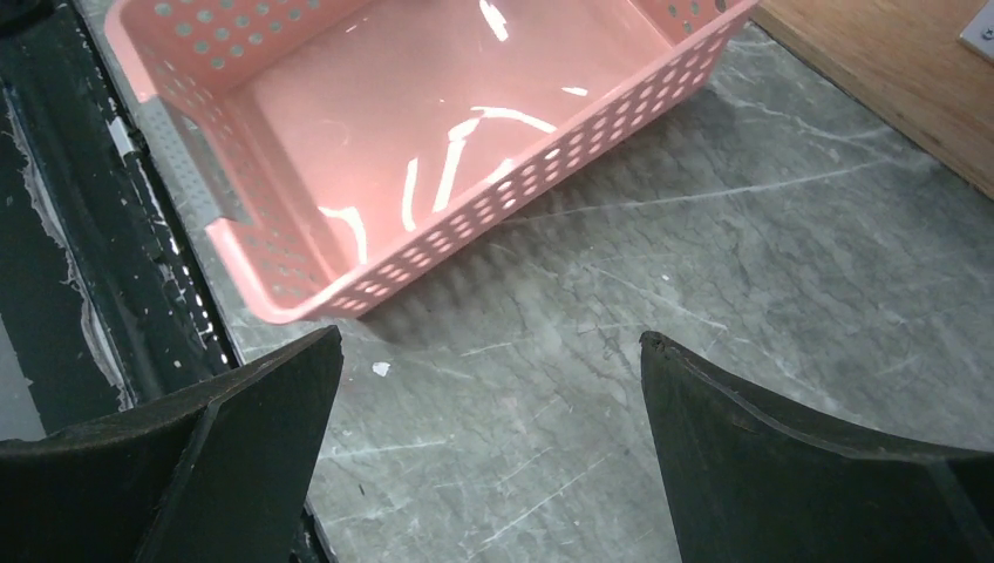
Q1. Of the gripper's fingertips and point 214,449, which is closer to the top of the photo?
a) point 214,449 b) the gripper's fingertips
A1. b

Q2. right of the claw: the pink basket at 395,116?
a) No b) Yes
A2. a

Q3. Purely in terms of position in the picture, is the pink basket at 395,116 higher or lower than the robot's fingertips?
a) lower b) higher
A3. b

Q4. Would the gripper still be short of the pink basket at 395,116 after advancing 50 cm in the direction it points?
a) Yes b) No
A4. b

